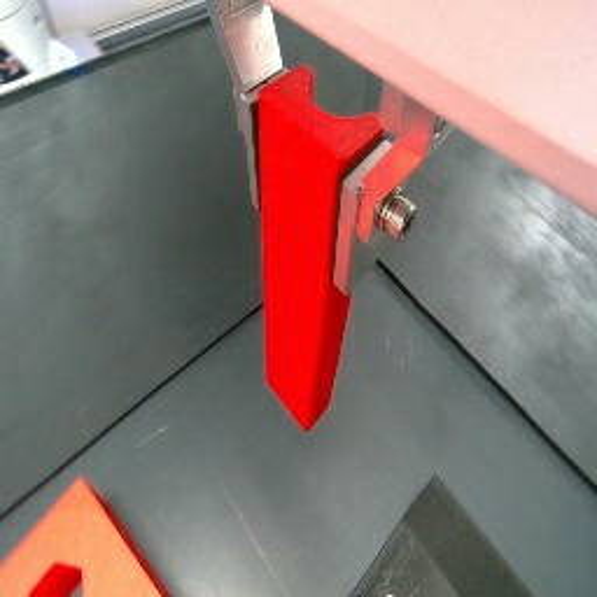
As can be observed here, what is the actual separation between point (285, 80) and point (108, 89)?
0.242 meters

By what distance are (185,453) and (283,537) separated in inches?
3.98

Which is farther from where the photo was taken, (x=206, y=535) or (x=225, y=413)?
(x=225, y=413)

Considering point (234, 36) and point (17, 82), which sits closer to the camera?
point (234, 36)

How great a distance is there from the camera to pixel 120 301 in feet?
1.048

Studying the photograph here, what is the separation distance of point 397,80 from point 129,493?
321 millimetres

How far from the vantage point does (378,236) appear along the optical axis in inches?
4.92

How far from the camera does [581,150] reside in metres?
0.055

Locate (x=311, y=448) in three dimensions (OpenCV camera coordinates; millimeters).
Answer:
(18, 103, 330)

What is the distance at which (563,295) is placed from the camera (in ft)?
1.109

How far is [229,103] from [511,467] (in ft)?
1.221

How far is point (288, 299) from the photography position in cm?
17.3

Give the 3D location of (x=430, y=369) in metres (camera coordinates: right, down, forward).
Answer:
(0.143, 0.055, 0.375)

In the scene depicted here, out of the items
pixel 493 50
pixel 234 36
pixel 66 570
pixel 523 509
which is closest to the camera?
pixel 493 50

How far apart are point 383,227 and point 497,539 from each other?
289mm

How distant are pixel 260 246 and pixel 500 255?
0.806ft

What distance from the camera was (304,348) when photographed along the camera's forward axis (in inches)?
7.25

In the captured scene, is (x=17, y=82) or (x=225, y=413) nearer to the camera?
(x=225, y=413)

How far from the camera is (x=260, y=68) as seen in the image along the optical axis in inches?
5.15

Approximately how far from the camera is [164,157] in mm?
330

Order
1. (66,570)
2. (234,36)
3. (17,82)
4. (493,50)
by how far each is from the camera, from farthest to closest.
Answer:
(17,82), (66,570), (234,36), (493,50)

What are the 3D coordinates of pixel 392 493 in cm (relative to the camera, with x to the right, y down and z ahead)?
(8.8, 12.7, 31.6)

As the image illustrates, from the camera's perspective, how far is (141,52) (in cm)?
31.6
